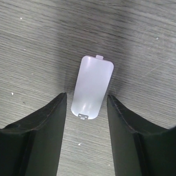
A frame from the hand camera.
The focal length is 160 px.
[request] I'd like to know the width of the battery cover at x=93, y=82.
(1) 48 mm
(2) 83 mm
(3) 144 mm
(4) 28 mm
[reply] 4
